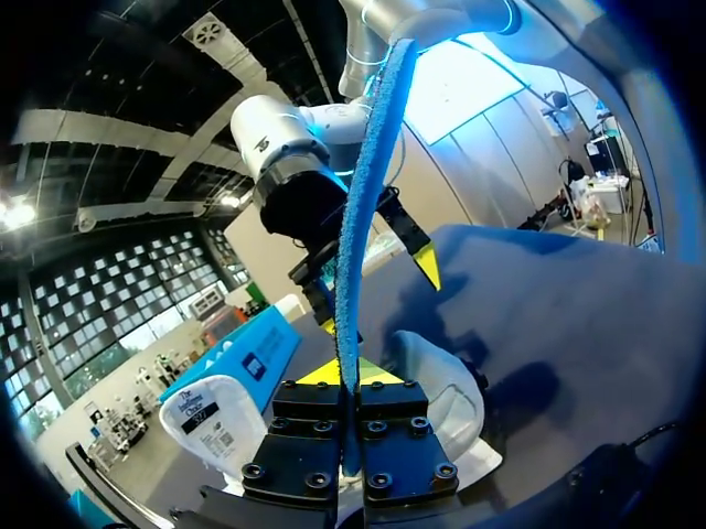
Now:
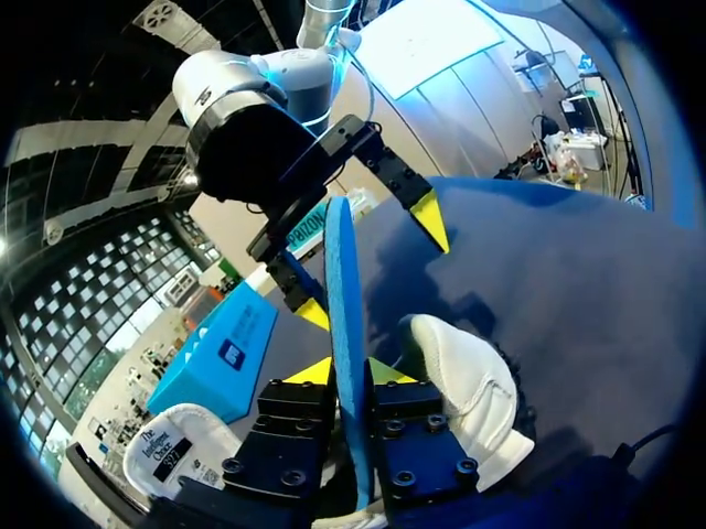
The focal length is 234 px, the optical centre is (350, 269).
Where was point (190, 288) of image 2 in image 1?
[215, 305]
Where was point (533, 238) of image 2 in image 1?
[533, 283]
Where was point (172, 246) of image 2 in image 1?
[202, 262]
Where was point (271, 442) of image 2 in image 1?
on the gripper
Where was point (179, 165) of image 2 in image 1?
[217, 185]
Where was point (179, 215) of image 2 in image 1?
[212, 233]
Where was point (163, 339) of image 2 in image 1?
[179, 349]
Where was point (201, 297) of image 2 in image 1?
[225, 315]
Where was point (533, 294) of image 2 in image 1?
[523, 331]
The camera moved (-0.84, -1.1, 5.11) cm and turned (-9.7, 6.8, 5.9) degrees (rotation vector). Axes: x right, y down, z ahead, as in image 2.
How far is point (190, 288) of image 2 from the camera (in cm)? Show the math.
Same point in image 1: (215, 305)
Lens distortion: too large to triangulate
Depth by eye ≈ 291.8 cm
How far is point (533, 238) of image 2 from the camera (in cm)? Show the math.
Same point in image 1: (533, 283)
Lens distortion: too large to triangulate
Depth by eye ≈ 22.2 cm
